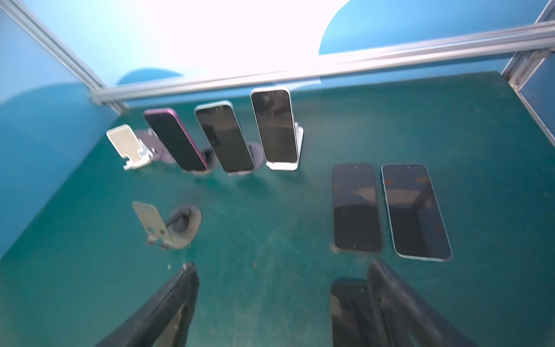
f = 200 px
Q1. Which way would a fan aimed from the purple-edged phone located at (175, 139) at the white phone located at (275, 126) push the air, left or right as seen by the camera?
Options: left | right
A1. right

Q2. Suppose the white phone located at (275, 126) gets carried past the purple-edged phone located at (175, 139) to its far side. Would it go right or left across the image?
Options: right | left
A2. left

Q3. Treated as a south-up map, would the dark phone located at (350, 309) lie to the south of the white phone located at (275, 126)?
Options: no | yes
A3. no

Q4. Does the purple-edged phone located at (175, 139) fail to be farther from the lens than the dark phone located at (350, 309)?
Options: no | yes
A4. no

Q5. If the dark phone located at (350, 309) and the purple-edged phone located at (175, 139) were towed in a line straight toward the camera, would the purple-edged phone located at (175, 139) be in front?
Options: no | yes
A5. no

